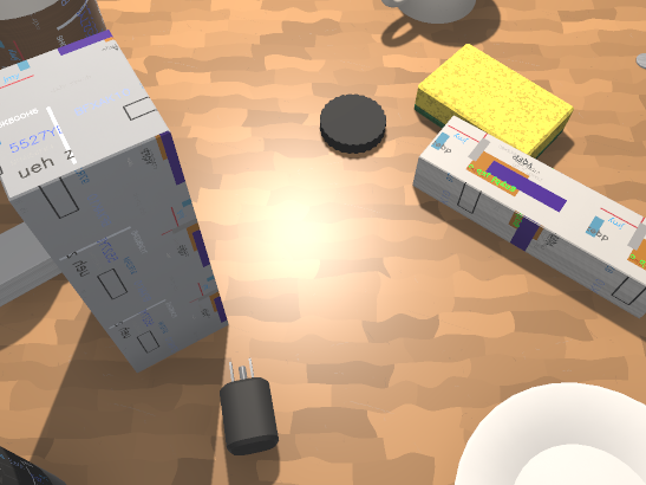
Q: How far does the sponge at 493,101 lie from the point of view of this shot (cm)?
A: 52
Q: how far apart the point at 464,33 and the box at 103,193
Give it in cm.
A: 43
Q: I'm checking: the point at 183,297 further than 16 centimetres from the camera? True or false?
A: true
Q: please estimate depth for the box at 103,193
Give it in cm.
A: 28
